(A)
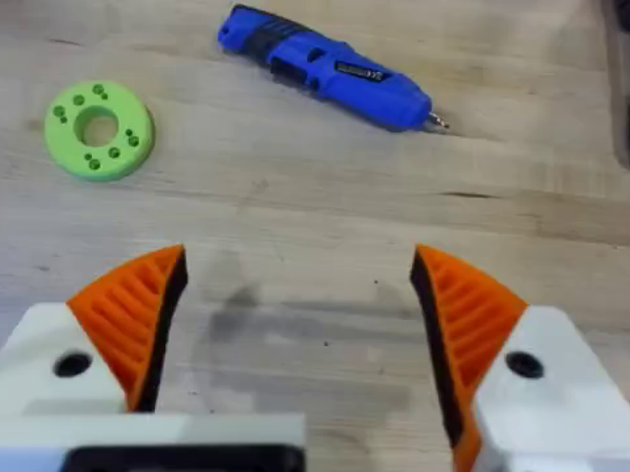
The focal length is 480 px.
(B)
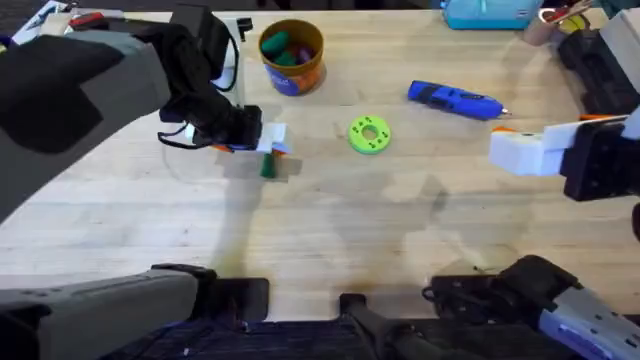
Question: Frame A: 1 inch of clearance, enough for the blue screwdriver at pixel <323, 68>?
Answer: no

